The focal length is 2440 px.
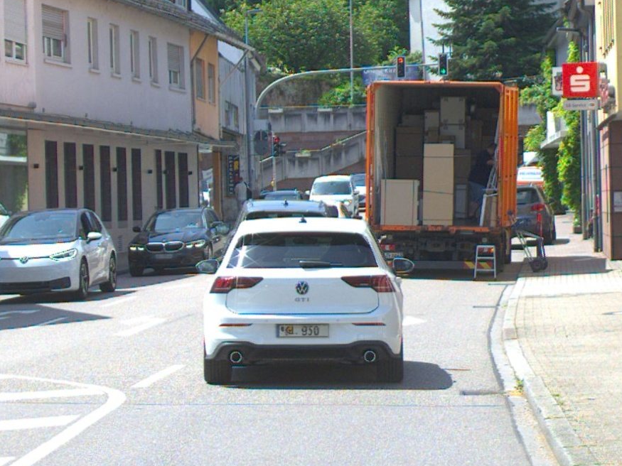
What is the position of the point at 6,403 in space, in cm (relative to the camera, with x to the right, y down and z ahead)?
(-237, 132, 1899)

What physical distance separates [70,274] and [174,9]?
1108 inches

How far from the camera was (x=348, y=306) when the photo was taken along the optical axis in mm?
20361

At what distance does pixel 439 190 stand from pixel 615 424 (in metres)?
32.5

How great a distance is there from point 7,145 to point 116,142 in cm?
678

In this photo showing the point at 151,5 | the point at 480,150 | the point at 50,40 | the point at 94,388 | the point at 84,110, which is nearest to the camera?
the point at 94,388

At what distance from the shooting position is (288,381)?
2134cm

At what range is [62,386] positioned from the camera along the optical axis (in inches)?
811

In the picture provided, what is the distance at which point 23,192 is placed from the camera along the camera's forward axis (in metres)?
54.0

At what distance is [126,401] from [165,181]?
49597 millimetres

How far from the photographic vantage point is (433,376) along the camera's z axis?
22.2 m

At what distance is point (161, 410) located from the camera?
18.5 m

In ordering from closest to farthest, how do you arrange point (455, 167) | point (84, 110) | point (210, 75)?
1. point (455, 167)
2. point (84, 110)
3. point (210, 75)

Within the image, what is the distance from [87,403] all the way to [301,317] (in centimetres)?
218

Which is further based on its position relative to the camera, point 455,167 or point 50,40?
point 50,40

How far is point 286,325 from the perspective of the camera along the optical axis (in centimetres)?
2034

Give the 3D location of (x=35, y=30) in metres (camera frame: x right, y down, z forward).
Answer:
(-6.18, -4.53, 54.79)

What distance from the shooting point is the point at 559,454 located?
15215 millimetres

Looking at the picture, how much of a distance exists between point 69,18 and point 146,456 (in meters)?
44.9

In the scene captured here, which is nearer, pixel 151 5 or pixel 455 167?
pixel 455 167

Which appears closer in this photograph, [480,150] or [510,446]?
[510,446]

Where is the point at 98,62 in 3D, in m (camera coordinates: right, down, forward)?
(-5.33, -4.26, 61.04)

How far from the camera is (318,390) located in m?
20.5
